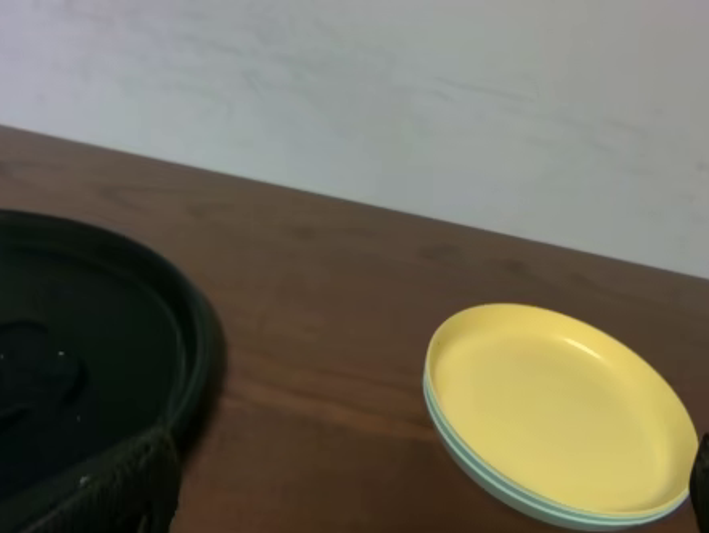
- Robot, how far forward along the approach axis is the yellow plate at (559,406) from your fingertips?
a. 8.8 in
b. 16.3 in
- a
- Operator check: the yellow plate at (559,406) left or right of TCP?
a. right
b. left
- a
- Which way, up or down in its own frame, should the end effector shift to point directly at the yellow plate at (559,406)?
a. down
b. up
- a
